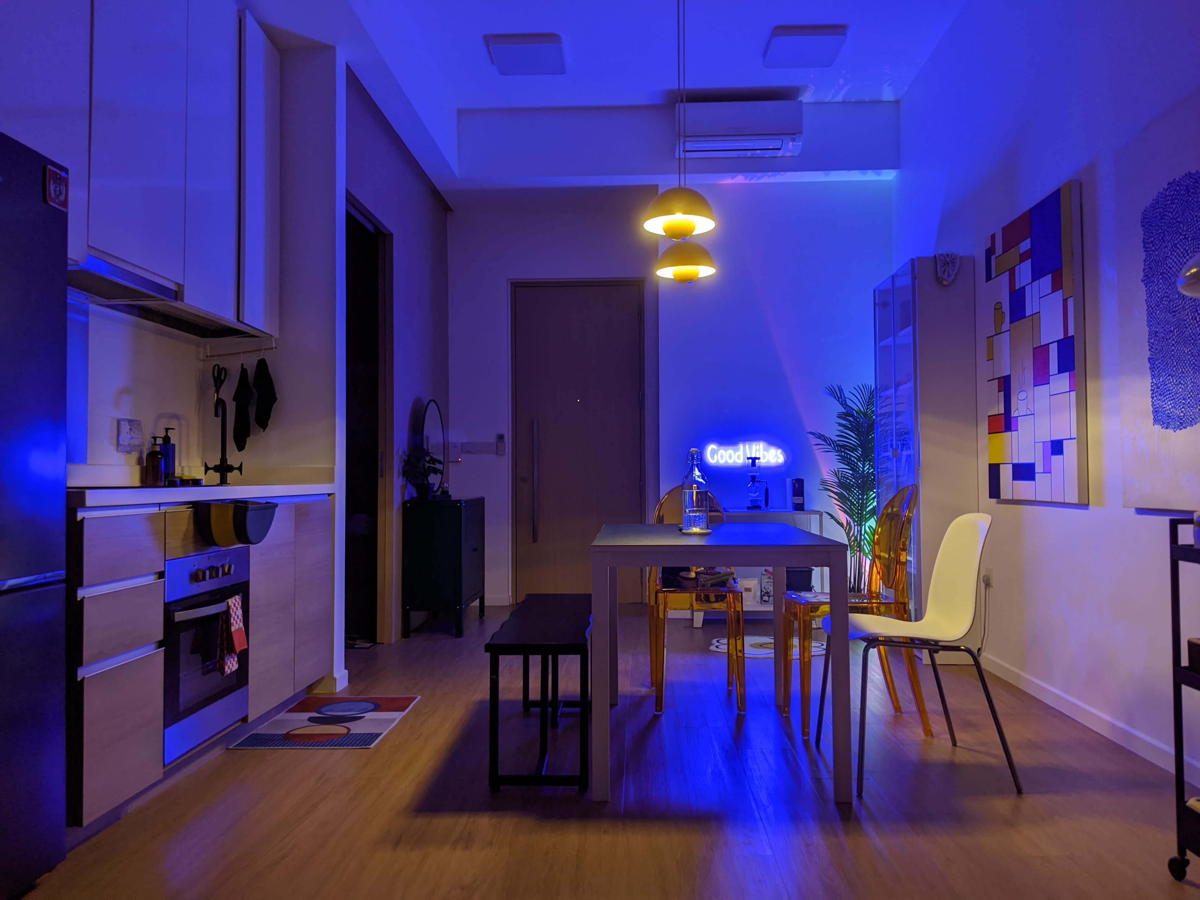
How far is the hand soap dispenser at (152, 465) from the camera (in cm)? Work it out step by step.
Edges: (154, 437), (155, 487)
Real size ≈ 18.1 cm
Size in pixels = sqrt((155 - 154)^2 + (487 - 437)^2) = 50 px
Focal length ≈ 940 px
Distance from the camera = focal length * real size / size in pixels = 940 * 18.1 / 50 = 340.3 cm
